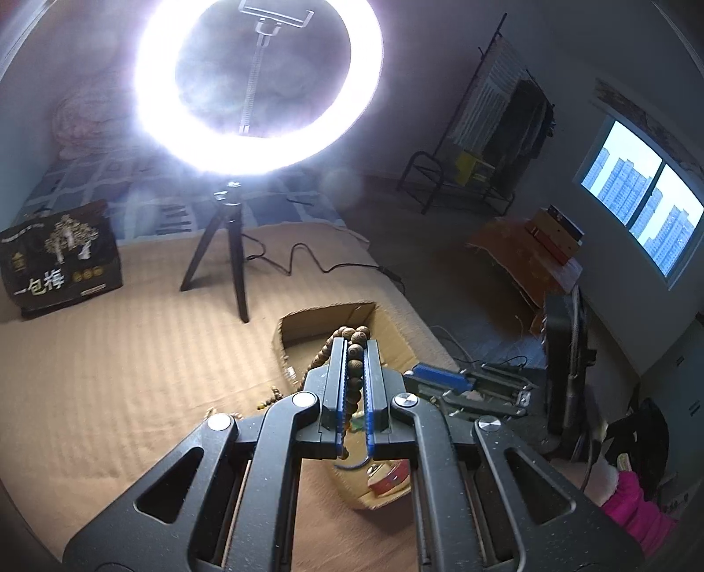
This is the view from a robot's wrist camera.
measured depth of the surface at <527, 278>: 1.4 m
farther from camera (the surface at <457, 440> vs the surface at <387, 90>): the surface at <387, 90>
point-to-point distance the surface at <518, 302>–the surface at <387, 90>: 1.7 m
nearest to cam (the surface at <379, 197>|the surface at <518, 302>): the surface at <518, 302>
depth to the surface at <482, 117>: 1.6 m
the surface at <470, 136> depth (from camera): 1.7 m
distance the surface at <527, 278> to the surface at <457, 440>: 1.7 m
